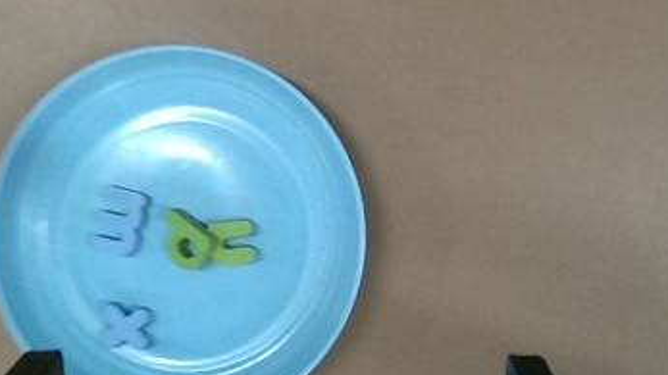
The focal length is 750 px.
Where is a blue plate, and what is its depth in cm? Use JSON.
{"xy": [178, 206], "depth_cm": 40.7}
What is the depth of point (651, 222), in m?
0.407
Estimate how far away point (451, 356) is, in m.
0.408
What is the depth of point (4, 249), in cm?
39.2
